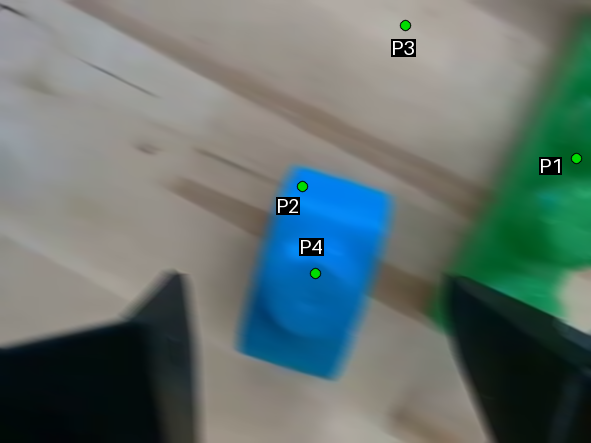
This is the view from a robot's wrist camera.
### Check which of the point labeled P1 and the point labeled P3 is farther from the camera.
the point labeled P3

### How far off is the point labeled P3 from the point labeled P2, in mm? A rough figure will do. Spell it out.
seventy-eight millimetres

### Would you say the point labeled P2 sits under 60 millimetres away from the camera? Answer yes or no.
no

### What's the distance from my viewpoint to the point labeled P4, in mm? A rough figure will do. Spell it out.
one hundred three millimetres

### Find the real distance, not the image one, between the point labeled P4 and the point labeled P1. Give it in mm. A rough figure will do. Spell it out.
eighty-six millimetres

